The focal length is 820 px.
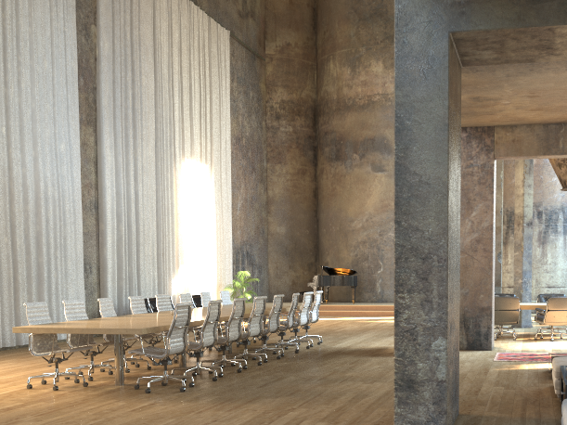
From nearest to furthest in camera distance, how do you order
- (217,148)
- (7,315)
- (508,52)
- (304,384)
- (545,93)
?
(508,52) < (304,384) < (545,93) < (7,315) < (217,148)

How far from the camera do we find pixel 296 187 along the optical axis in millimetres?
30046

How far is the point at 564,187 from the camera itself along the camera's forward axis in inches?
886

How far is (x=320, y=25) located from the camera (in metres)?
30.4

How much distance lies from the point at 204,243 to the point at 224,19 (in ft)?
23.7

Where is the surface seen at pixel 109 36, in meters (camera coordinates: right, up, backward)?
(-3.75, 3.74, -18.99)

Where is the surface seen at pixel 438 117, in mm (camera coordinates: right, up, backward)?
(1250, 758, -6690)

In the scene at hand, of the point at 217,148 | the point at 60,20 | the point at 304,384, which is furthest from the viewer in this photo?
the point at 217,148

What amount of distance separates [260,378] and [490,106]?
5438 millimetres

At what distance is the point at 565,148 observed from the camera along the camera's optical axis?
1370 centimetres

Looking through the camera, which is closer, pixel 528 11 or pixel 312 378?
pixel 528 11

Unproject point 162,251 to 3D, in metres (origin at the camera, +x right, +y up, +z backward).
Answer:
(-3.02, -0.99, -20.93)

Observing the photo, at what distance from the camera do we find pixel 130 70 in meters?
19.8

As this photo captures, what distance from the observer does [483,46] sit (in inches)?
280

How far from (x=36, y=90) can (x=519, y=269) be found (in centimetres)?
1145

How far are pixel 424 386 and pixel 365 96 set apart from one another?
22749 millimetres

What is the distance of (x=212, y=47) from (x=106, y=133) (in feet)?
23.6

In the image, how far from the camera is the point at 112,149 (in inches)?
740

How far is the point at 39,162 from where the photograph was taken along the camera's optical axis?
52.5 ft

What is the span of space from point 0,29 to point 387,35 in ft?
52.3

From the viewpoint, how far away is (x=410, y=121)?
6.75m

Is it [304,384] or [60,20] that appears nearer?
[304,384]
